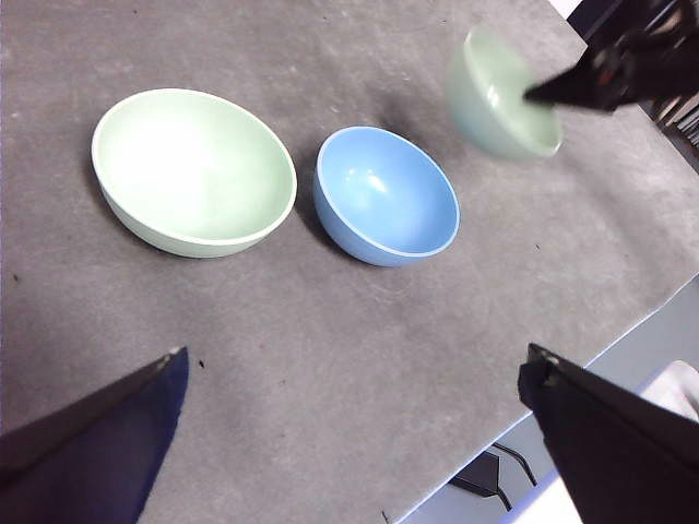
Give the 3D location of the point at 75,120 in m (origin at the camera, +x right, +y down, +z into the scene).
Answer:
(-0.220, -0.111, 0.389)

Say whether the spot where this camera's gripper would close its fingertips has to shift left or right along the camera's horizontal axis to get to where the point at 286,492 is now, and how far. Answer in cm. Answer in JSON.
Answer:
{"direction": "left", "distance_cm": 4.6}

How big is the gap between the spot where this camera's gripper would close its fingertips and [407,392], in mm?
281

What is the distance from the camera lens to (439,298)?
46.0 cm

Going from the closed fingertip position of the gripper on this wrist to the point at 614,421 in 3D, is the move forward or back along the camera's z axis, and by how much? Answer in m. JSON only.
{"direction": "back", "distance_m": 0.032}

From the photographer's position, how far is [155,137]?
0.375 m

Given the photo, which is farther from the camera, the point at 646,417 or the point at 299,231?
the point at 299,231

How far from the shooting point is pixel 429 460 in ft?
1.217

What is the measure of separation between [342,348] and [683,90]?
0.317 meters

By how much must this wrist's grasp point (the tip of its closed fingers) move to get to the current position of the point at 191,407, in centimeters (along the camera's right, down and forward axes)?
(-10.6, 6.3, 19.3)

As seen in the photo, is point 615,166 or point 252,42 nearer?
point 252,42

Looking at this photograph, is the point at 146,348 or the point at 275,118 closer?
the point at 146,348

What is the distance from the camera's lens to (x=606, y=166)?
0.739 m

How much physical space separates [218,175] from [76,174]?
10.1 centimetres

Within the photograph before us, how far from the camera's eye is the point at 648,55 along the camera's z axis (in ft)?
1.214

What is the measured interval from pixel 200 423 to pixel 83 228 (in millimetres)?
158

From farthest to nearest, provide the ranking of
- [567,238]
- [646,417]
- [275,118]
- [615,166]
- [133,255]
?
[615,166] → [567,238] → [275,118] → [133,255] → [646,417]

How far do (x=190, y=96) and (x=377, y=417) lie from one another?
280 mm

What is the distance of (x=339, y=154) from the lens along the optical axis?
43.8 centimetres

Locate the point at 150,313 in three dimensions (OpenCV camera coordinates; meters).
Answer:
(-0.140, 0.034, 0.335)

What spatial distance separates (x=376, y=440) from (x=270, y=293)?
13.5cm

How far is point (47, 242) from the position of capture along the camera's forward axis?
13.00 inches

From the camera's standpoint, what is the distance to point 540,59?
83.1 cm

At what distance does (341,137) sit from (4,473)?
0.385 metres

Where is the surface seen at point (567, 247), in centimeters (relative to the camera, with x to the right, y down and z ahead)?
(24.9, -1.9, 59.1)

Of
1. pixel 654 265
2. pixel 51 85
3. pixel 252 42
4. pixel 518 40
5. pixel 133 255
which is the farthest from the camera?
pixel 518 40

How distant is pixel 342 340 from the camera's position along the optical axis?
39.1 centimetres
